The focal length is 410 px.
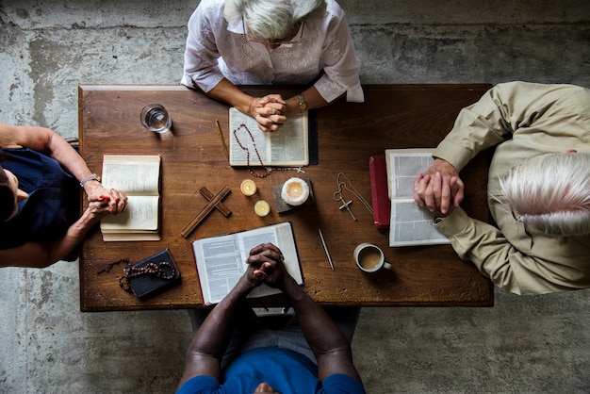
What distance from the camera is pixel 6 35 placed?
2553mm

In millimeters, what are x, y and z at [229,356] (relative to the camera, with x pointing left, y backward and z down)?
(290, -1837, 707)

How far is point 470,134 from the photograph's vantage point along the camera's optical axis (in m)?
1.66

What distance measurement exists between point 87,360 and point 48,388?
289 mm

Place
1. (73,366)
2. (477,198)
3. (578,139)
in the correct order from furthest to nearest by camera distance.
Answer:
(73,366)
(477,198)
(578,139)

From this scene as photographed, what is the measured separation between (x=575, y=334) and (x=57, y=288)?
320 cm

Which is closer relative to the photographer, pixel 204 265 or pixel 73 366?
pixel 204 265

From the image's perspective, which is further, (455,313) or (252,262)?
(455,313)

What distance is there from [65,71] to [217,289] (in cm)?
181

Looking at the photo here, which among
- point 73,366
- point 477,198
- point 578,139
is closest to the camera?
point 578,139

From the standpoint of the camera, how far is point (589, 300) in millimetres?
2584

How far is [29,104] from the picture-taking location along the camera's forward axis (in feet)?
8.39

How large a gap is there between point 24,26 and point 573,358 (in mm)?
3954

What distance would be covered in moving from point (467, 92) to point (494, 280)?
790 mm

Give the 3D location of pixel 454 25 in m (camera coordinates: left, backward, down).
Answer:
(-1.01, -2.62, -1.08)

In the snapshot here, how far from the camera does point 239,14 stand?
1.45 m

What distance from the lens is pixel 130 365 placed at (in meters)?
2.52

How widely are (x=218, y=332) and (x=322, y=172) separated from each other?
30.8 inches

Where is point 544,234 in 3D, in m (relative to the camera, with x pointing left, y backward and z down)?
(-0.89, -1.49, 0.13)

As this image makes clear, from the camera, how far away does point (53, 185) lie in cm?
170

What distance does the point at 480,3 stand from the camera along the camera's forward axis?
2.61 m

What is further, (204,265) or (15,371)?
(15,371)

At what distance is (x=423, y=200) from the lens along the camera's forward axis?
1.68 meters
